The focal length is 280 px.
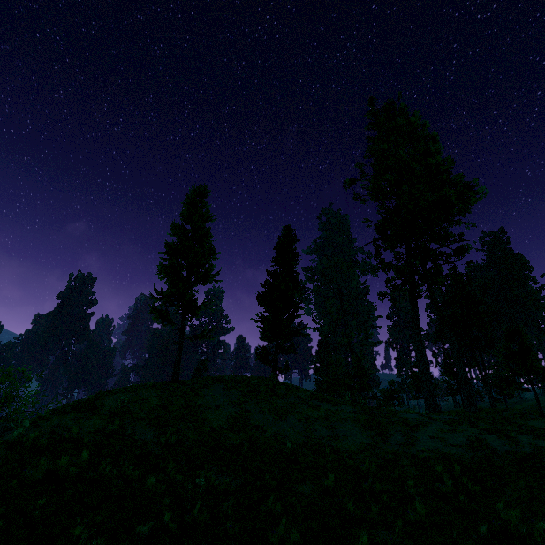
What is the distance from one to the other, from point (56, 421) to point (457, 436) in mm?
18567

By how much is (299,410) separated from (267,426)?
299 centimetres

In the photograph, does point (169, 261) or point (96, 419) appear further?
point (169, 261)

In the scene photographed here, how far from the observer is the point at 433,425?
1588cm

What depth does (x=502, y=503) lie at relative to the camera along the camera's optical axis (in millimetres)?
7108

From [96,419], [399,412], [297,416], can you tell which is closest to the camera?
[96,419]

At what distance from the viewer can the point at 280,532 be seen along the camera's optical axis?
5348 mm

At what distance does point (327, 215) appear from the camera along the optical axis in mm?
76557

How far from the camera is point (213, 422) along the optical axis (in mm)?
13814

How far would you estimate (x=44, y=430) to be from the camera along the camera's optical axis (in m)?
10.9

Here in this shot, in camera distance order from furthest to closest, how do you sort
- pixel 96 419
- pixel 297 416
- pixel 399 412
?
pixel 399 412 → pixel 297 416 → pixel 96 419

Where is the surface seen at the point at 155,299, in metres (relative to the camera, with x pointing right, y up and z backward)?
(-8.70, -2.06, -21.01)

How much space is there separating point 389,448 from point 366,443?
1.01 metres

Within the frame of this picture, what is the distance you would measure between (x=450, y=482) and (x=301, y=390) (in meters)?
12.1

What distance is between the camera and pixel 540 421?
17.1 m

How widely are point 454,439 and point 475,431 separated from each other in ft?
7.05

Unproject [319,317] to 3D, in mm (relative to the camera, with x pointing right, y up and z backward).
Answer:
(12792, -12386, -77134)

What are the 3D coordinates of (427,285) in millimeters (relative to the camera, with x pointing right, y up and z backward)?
(16550, -1440, -30154)

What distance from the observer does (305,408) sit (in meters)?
17.2

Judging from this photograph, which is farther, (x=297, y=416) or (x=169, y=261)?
(x=169, y=261)

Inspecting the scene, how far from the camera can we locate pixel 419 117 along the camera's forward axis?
121 ft

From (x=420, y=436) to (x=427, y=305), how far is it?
69256mm
